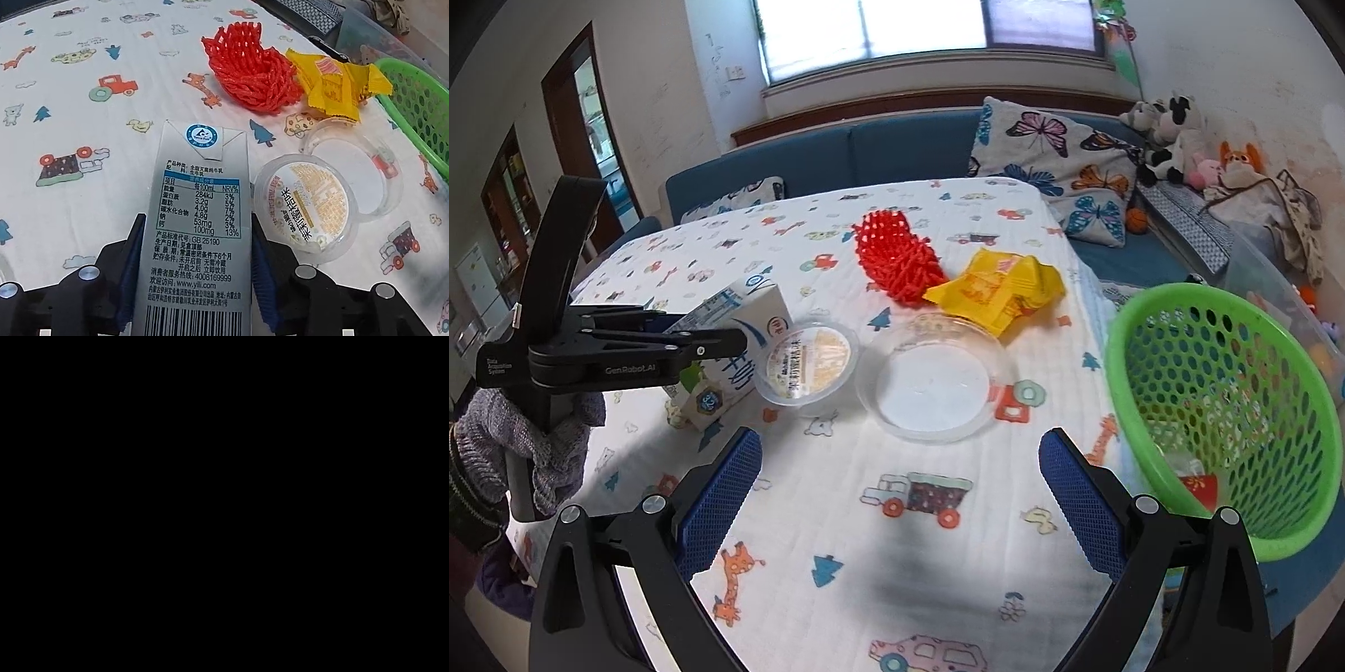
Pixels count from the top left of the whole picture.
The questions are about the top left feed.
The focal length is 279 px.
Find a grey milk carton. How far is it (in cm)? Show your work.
Position in the image: (195, 250)
Edge pixels: (141, 243), (251, 254)
Size in the image = sqrt((251 - 141)**2 + (254 - 243)**2) = 111 px
Real size ~ 4.0 cm
Depth = focal length * real size / size in the image = 279 * 4.0 / 111 = 10.1 cm
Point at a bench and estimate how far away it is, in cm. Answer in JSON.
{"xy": [24, 96], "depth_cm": 22.7}
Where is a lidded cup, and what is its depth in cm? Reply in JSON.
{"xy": [308, 204], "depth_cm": 15.0}
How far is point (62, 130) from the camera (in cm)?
20.6
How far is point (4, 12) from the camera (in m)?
0.816
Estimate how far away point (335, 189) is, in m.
0.156
